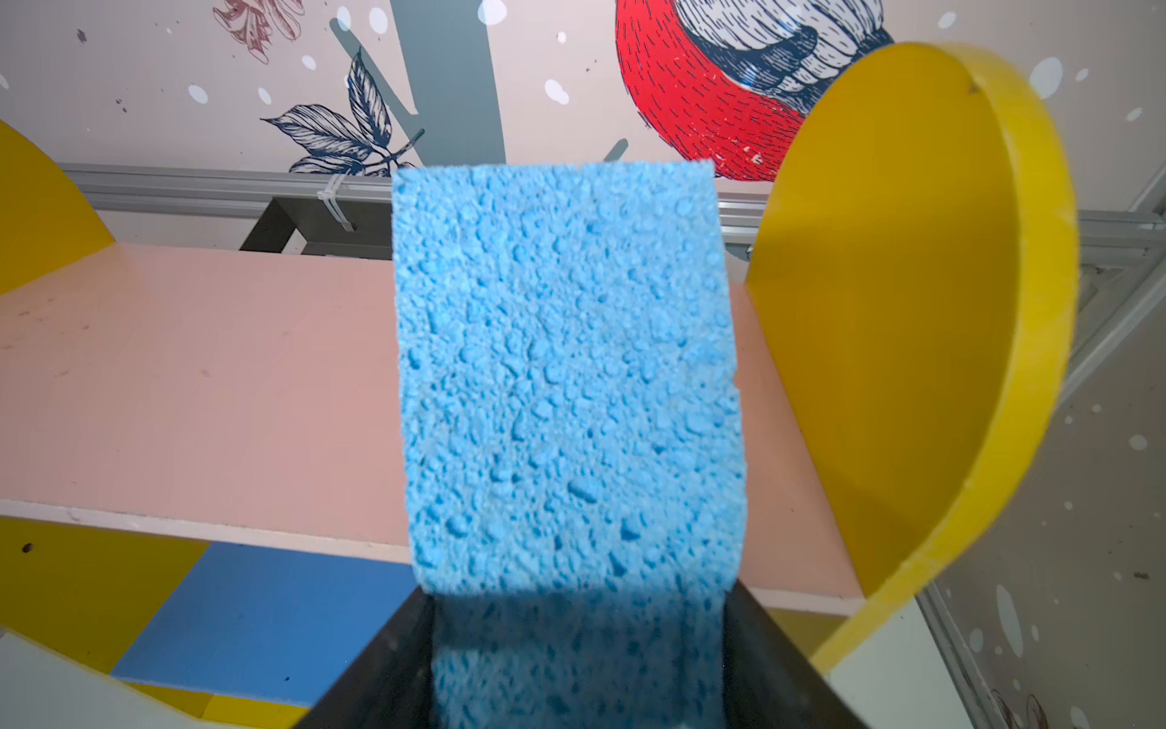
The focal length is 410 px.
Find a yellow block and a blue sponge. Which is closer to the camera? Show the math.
Yellow block: pixel (913, 282), depth ≈ 12.6 cm
Blue sponge: pixel (572, 403), depth ≈ 7.9 cm
Compare the depths: 7.9 < 12.6
Closer to the camera: blue sponge
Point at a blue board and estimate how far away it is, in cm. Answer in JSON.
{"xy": [261, 629], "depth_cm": 36.5}
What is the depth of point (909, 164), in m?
0.13
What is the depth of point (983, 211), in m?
0.10
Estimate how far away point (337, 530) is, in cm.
15.2
